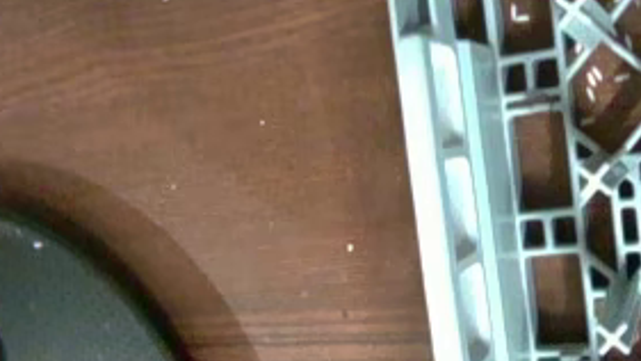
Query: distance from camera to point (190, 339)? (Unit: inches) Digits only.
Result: 16.5
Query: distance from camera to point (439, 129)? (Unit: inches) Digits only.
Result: 9.7
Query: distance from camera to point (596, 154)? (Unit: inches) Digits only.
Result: 11.9
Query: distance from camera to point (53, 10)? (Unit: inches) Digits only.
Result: 17.3
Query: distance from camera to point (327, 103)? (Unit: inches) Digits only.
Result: 14.5
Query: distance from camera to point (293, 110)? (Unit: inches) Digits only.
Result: 14.8
